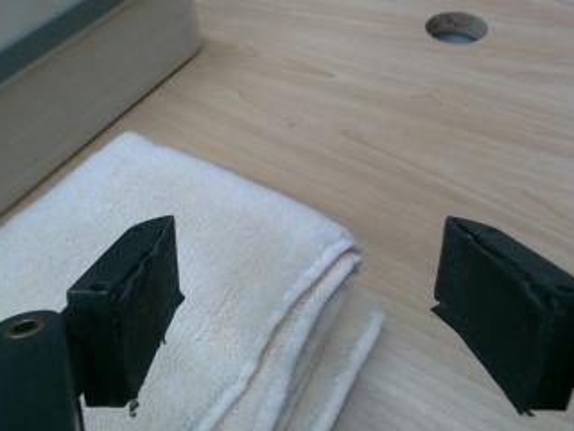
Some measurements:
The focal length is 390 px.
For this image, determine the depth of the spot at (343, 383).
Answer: approx. 6in
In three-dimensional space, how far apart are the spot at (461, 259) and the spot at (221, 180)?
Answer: approx. 5in
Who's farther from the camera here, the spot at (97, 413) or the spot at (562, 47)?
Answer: the spot at (562, 47)
